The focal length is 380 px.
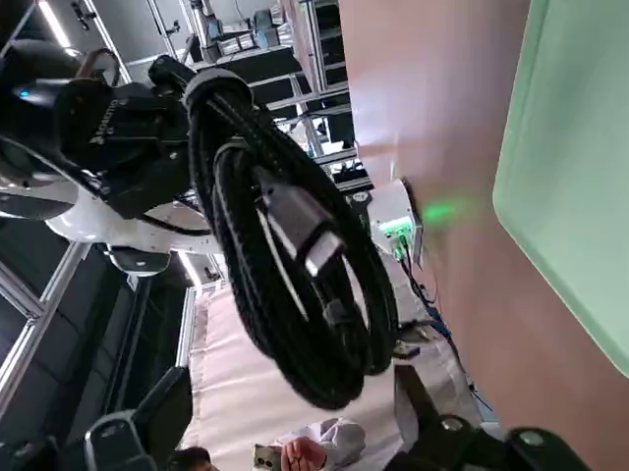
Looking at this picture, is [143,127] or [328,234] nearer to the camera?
[328,234]

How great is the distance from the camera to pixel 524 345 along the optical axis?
53.8 cm

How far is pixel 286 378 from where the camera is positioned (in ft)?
0.457

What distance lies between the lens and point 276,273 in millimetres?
136

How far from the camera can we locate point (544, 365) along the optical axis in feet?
1.627

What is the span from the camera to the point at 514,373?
592 mm

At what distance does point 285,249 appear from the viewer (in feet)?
0.460

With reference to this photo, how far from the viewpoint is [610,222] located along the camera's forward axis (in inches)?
12.79

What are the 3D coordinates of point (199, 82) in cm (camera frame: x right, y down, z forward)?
(-4.9, -6.5, 15.8)

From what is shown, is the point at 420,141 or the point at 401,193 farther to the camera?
the point at 401,193

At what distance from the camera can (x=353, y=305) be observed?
0.148m

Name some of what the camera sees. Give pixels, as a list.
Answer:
- cables (294,254)

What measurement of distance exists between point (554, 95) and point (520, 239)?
0.601ft

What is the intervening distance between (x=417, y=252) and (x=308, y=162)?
34.26 inches

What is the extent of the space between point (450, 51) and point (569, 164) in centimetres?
28.2

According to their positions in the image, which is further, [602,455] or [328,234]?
[602,455]

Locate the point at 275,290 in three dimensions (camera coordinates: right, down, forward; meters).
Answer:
(-0.014, 0.019, 0.135)

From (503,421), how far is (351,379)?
69.4 cm
